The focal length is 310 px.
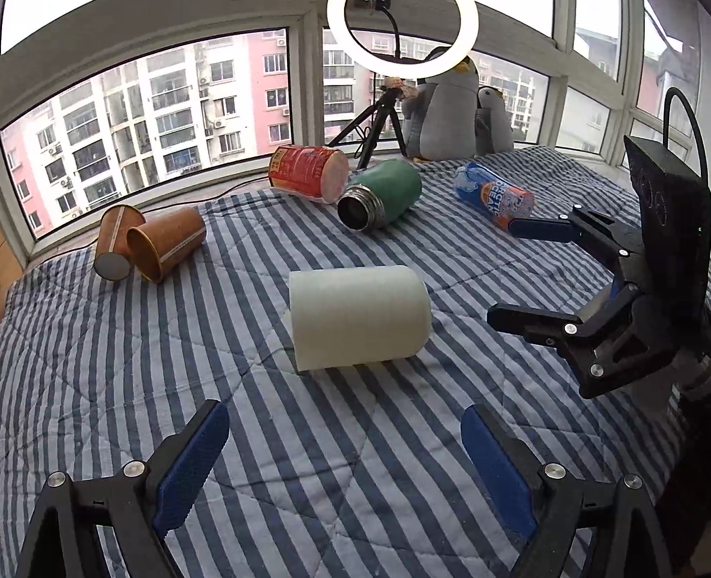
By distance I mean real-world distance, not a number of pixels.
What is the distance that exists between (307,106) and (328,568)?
0.691m

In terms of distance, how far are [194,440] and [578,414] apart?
0.906ft

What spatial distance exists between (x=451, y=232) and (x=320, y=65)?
431 millimetres

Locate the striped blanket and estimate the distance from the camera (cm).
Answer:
[293,476], 17.3 cm

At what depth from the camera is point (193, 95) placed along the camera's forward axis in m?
0.472

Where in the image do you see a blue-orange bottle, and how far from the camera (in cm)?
[492,196], 41.8 cm

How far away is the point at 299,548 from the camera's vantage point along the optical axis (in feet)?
0.448

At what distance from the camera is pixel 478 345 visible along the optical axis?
0.861 ft

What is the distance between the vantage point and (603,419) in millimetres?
195

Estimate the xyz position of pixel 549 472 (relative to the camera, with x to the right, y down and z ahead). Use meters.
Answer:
(0.054, 0.049, 0.063)

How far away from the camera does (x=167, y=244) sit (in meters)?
0.302

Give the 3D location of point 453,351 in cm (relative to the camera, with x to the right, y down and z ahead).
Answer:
(8.5, 5.2, 25.8)

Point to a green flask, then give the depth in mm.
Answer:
(380,196), 366 mm

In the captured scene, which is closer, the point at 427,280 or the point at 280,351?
the point at 280,351

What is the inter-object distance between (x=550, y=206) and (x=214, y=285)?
583 mm

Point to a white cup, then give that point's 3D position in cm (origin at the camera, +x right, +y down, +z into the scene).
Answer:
(360, 317), at (0.3, 1.9, 20.7)

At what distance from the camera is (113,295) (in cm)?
30.1

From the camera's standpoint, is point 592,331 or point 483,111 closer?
point 592,331

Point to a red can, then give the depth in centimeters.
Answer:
[309, 173], 41.2 centimeters

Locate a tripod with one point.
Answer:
(403, 23)

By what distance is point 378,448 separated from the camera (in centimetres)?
19.2

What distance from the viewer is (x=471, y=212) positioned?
45.4 cm

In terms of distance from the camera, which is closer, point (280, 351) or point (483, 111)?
point (280, 351)
